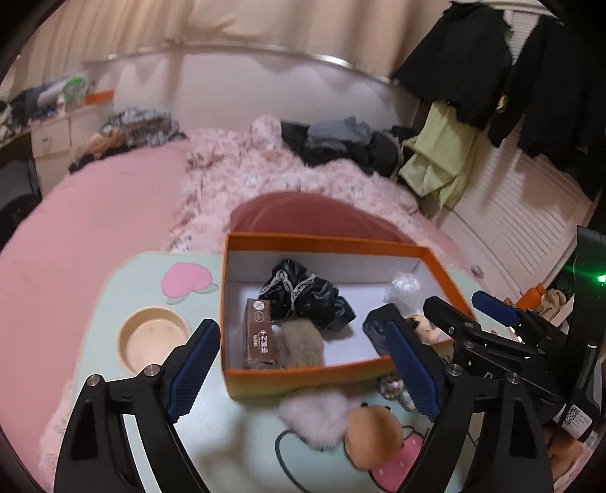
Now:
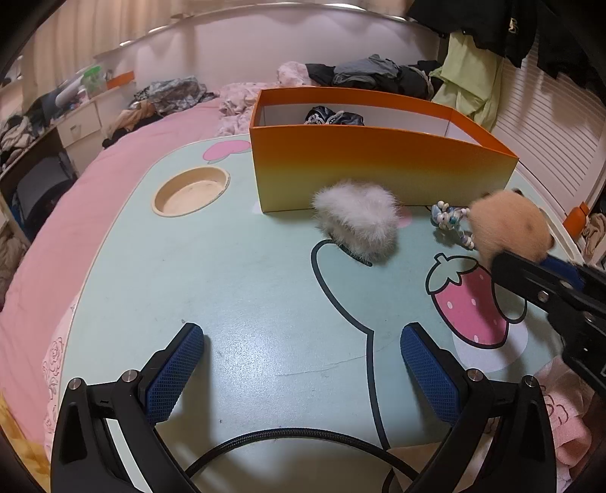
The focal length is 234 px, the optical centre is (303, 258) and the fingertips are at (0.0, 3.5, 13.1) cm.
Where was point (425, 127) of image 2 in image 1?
[393, 269]
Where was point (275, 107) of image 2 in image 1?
[242, 253]
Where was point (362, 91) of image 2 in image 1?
[337, 241]
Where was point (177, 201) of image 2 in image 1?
[140, 346]
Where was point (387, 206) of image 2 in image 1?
[341, 416]
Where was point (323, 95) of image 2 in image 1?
[293, 243]
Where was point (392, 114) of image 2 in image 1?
[362, 261]
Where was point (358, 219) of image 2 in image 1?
[315, 436]
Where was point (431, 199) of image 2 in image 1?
[382, 372]
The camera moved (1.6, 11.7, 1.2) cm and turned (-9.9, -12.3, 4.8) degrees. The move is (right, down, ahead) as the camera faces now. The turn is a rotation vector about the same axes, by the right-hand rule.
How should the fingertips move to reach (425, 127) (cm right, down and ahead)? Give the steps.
Match in image 1: (393, 269)
Lens distortion: too large to triangulate
Depth ≈ 22.8 cm
Right of the camera ≈ 15.1 cm
Down from the camera ≈ -16.2 cm
Offset = (right, down, depth) - fingertips = (15.1, -16.2, 22.8) - (0.0, 3.5, 13.1) = (15.1, -19.7, 9.7) cm
Between the fingers? no
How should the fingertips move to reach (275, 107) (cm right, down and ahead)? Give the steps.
Match in image 1: (242, 253)
Lens distortion: too large to triangulate
Depth ≈ 20.5 cm
Right of the camera ≈ -2.9 cm
Down from the camera ≈ -15.6 cm
Offset = (right, down, depth) - fingertips = (-2.9, -15.6, 20.5) - (0.0, 3.5, 13.1) = (-2.9, -19.1, 7.4) cm
Between the fingers? no
